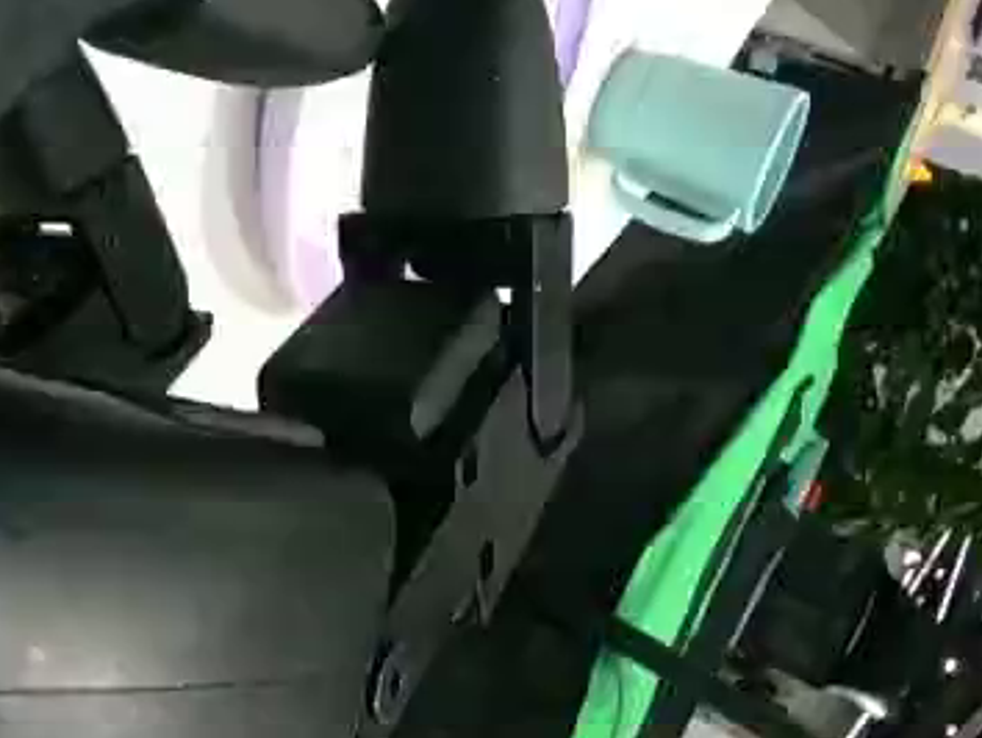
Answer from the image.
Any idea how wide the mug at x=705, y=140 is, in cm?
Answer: Somewhere near 10.7 cm.
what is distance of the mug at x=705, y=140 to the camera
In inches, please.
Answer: It's 21.0 in away.
